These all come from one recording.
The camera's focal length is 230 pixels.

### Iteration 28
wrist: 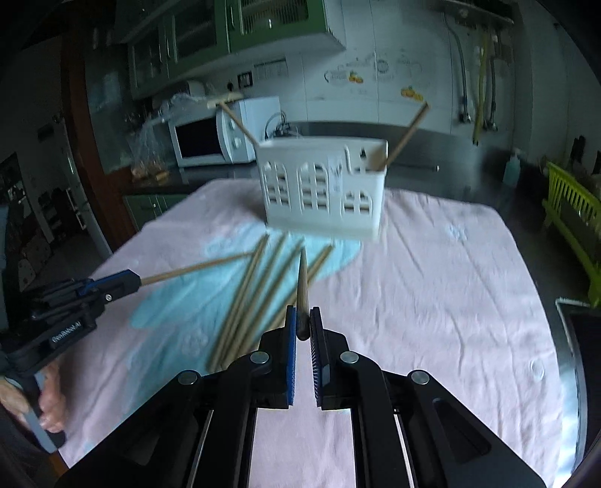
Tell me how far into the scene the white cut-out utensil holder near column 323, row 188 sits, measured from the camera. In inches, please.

12.3 inches


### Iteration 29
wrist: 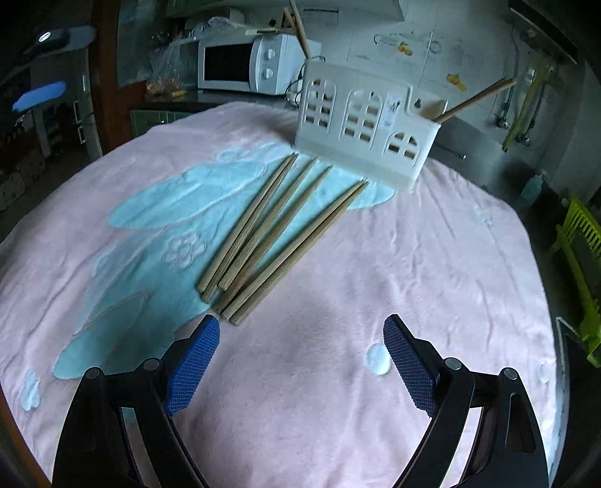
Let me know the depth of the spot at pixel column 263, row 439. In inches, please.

3.8 inches

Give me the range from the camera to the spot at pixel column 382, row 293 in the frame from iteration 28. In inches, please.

10.2 inches


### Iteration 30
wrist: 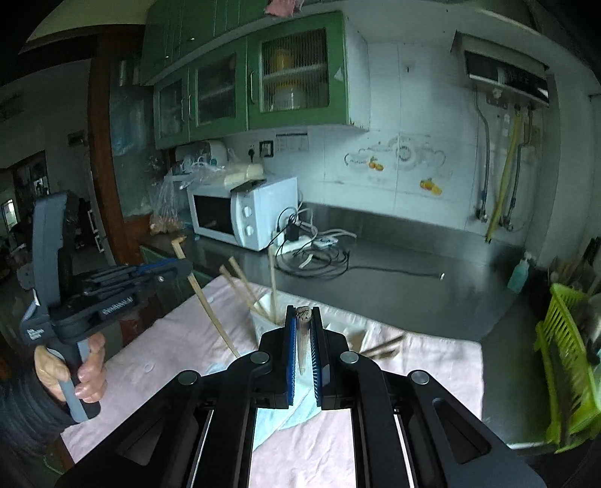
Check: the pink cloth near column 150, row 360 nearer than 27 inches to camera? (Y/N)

Y

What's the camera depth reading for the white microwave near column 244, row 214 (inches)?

33.1 inches

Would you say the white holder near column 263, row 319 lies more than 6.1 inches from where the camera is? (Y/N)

Y

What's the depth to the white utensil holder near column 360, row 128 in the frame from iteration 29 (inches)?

10.2 inches

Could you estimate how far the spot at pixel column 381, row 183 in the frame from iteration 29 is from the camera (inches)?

11.5 inches

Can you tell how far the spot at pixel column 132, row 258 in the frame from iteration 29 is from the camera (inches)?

6.4 inches

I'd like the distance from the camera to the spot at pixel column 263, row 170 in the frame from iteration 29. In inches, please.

10.7 inches

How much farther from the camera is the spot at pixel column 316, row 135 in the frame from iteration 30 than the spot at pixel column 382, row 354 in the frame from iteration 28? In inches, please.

29.3 inches

